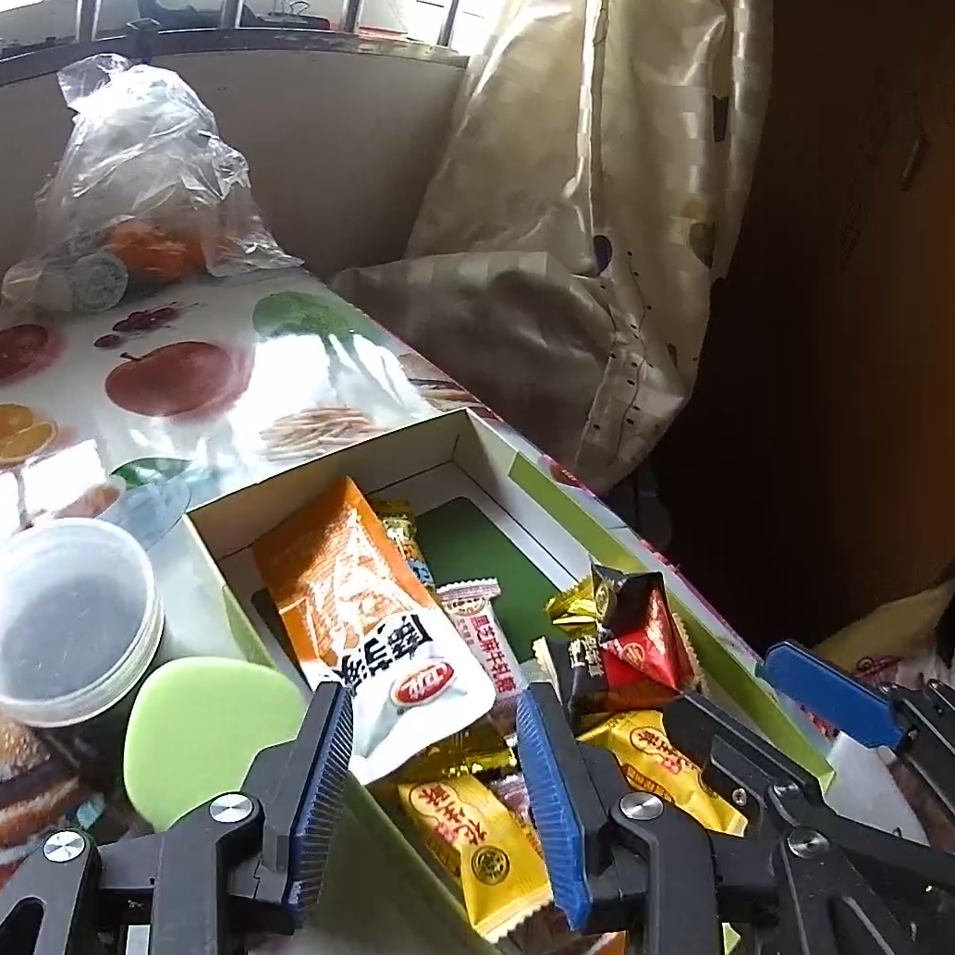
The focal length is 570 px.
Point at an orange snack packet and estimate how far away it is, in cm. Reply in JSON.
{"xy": [364, 625], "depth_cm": 19.5}
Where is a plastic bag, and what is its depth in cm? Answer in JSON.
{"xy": [148, 199], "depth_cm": 30.8}
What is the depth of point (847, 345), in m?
0.619
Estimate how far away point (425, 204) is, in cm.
58.7
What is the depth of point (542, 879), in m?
0.141
